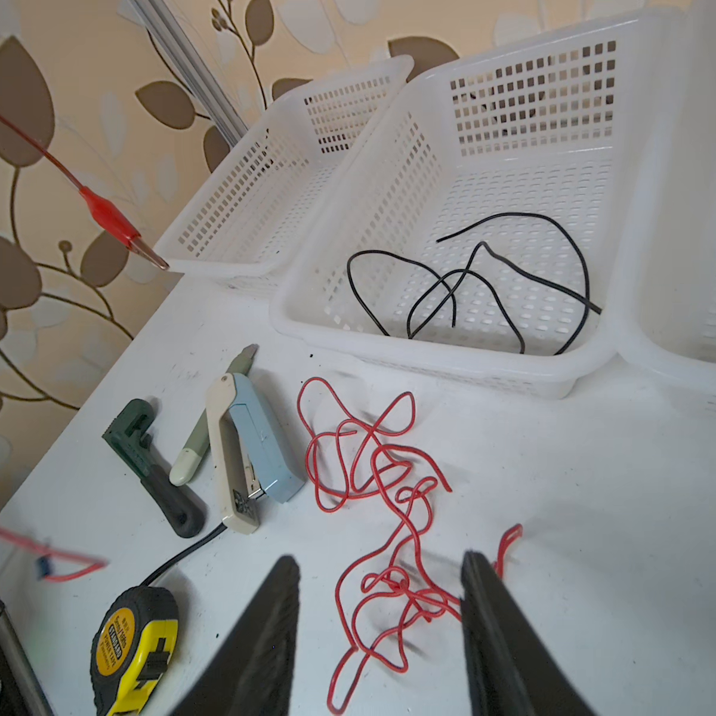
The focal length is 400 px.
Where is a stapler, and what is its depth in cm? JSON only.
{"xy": [255, 463], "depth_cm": 34.8}
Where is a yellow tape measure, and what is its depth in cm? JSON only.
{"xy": [132, 647], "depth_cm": 30.0}
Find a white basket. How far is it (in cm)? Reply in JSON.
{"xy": [231, 240], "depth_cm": 58.5}
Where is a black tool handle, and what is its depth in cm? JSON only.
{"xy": [184, 515], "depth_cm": 38.4}
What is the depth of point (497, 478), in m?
0.29
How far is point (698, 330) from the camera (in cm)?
27.7
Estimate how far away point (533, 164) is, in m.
0.44
